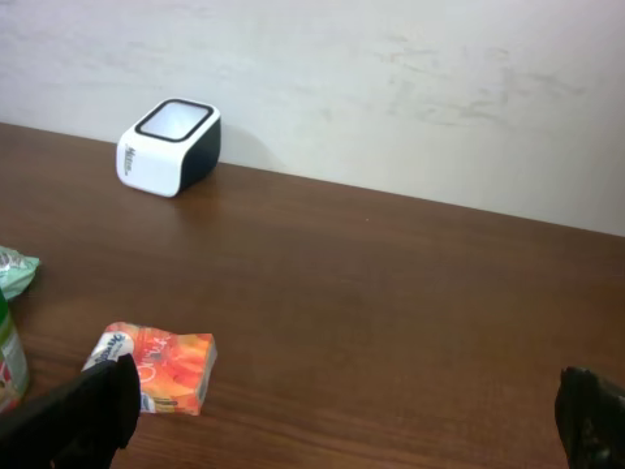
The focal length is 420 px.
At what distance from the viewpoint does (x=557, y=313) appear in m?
0.410

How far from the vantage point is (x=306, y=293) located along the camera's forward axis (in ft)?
1.300

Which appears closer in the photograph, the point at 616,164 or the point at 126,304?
the point at 126,304

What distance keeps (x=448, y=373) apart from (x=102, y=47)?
0.609 m

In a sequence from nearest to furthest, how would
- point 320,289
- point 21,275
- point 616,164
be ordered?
point 21,275 < point 320,289 < point 616,164

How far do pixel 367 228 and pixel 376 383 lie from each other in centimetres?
23.8

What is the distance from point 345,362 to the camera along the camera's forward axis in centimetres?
32.8

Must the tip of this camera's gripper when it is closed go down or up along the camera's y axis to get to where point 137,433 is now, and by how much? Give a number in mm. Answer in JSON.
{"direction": "down", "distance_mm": 87}

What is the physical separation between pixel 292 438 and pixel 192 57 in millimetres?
509

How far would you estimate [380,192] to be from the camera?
618 millimetres

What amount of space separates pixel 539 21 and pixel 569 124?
0.451ft

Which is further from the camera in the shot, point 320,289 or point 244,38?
point 244,38

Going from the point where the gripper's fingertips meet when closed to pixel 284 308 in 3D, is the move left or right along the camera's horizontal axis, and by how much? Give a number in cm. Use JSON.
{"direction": "left", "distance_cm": 3.0}

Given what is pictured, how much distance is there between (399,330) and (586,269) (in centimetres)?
29.0

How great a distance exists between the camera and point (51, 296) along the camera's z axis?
36.0 cm

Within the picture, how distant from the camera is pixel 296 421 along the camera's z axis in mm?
279

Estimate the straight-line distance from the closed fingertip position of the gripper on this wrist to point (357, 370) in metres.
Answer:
0.239

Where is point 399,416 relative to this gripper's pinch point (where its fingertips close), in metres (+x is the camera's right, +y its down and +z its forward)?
(0.055, 0.092, 0.195)

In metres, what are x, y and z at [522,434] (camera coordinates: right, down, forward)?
(0.147, 0.140, 0.285)

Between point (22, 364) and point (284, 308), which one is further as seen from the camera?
point (284, 308)

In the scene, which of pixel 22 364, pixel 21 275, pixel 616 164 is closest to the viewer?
pixel 22 364

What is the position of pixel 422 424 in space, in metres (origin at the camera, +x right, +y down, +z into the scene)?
(0.076, 0.130, 0.286)

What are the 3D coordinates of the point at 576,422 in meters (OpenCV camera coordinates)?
(0.054, 0.039, 0.083)

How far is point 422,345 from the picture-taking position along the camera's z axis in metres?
0.352

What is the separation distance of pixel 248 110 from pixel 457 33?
296 mm

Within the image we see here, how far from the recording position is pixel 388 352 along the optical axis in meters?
0.341

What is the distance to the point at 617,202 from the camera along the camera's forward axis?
57.0cm
